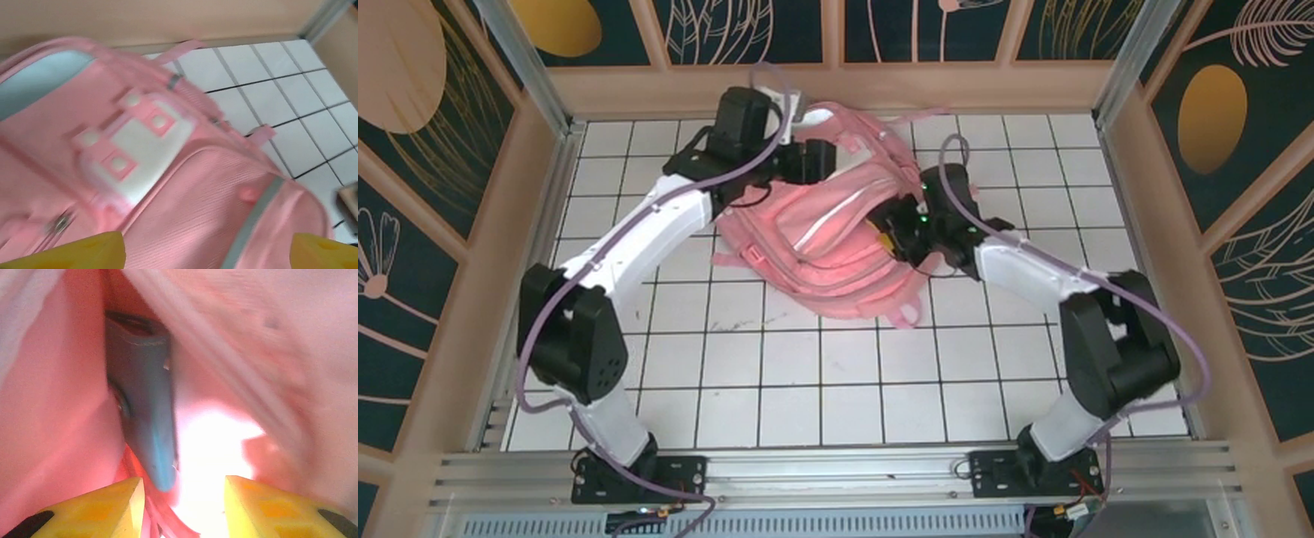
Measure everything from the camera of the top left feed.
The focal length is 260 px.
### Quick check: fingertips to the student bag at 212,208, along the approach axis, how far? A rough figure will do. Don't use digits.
Twelve centimetres

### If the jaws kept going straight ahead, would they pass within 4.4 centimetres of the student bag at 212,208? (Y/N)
N

